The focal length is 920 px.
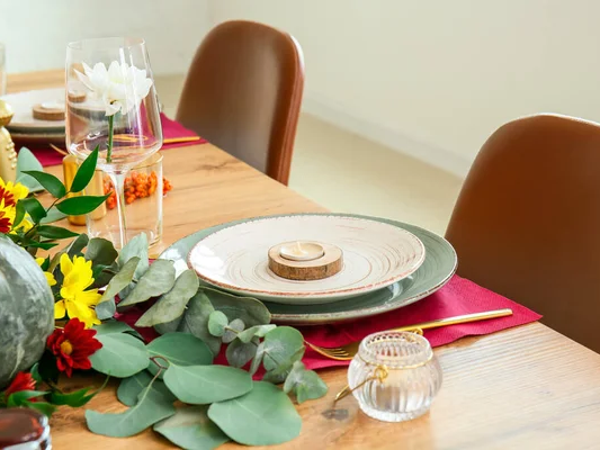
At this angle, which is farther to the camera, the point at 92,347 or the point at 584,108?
the point at 584,108

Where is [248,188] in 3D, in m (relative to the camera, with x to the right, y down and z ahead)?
(-0.08, -0.05, 1.35)

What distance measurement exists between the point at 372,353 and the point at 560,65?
272 centimetres

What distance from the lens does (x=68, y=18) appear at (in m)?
5.30

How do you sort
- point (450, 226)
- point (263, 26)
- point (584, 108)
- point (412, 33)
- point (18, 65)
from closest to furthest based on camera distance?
point (450, 226), point (263, 26), point (584, 108), point (412, 33), point (18, 65)

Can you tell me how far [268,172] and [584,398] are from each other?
1.09m

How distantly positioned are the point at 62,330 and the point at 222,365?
0.45 feet

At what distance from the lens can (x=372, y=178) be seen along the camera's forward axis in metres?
3.74

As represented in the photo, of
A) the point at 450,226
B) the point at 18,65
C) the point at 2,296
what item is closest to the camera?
the point at 2,296

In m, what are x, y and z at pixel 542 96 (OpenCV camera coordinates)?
(0.87, -0.46, 3.32)

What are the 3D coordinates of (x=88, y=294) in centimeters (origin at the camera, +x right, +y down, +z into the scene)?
(-19, 6, 82)

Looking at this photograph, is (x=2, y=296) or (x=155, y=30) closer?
(x=2, y=296)

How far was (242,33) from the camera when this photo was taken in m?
1.90

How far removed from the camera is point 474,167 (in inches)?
49.5

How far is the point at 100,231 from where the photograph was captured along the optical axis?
3.63 feet

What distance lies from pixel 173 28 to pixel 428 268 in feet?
16.1

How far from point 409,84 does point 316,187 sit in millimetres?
704

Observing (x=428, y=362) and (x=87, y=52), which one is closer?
(x=428, y=362)

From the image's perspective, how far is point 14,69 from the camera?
17.5 ft

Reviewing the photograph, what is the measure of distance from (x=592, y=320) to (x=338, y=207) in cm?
233

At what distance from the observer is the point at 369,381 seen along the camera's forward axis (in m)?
0.72

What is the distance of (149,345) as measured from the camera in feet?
2.60

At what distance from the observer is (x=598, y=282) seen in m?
1.08
